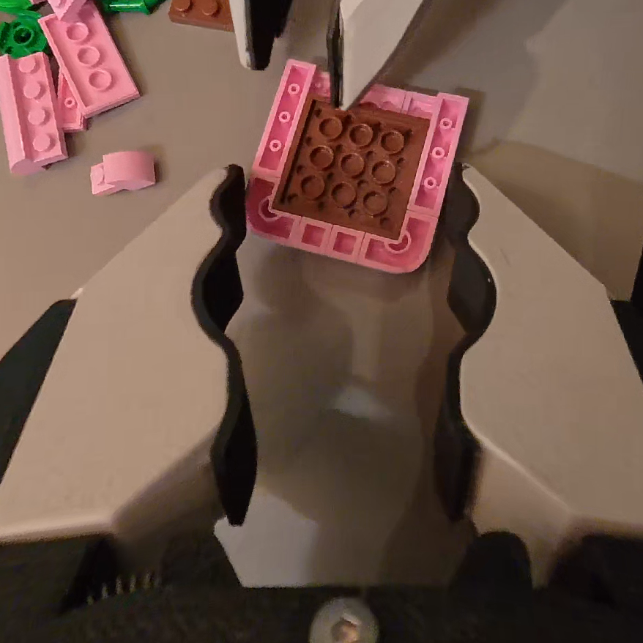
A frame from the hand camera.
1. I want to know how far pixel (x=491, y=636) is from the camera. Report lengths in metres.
0.054 m.
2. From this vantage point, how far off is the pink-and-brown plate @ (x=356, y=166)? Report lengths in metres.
0.145 m.
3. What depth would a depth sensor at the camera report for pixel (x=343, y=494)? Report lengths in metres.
0.147 m.
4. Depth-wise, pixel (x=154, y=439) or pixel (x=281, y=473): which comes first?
Pixel (x=154, y=439).
